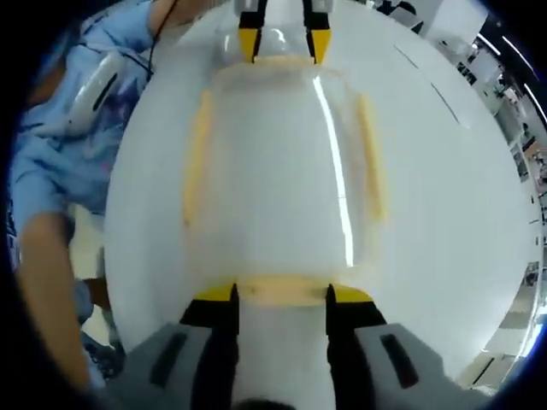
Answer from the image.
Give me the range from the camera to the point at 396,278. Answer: 12.2 centimetres.
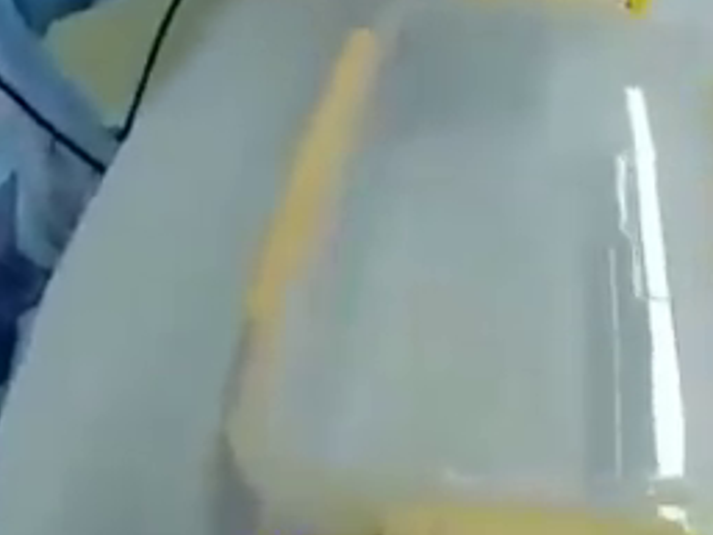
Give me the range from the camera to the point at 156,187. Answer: 28.1 centimetres.
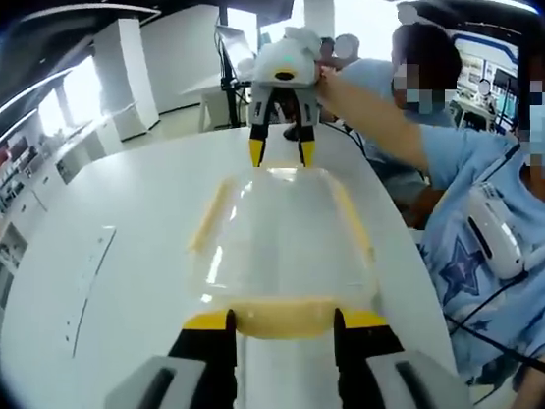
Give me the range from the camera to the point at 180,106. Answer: 404.0 centimetres.
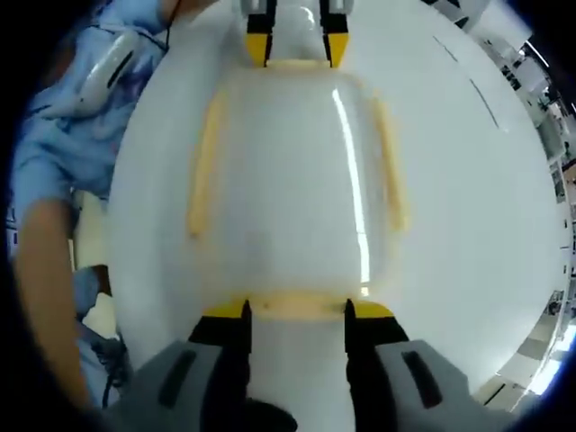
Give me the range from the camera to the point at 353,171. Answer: 13.2 centimetres.
